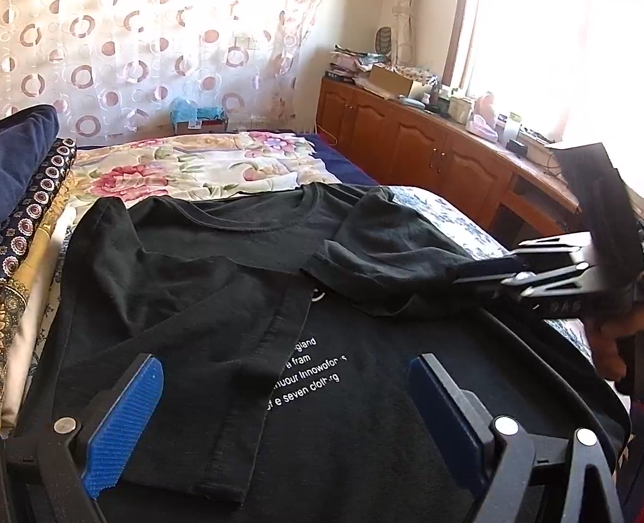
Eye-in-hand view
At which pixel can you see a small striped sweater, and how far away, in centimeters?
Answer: I don't see any small striped sweater in this image.
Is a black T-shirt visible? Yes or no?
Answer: Yes.
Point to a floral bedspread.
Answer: (197, 171)
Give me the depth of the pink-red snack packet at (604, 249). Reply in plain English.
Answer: I don't see any pink-red snack packet in this image.
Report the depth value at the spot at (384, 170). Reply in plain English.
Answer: It's roughly 184.6 cm from the lens.
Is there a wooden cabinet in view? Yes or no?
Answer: Yes.
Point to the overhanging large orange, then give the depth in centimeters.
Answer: I can't find the overhanging large orange in this picture.
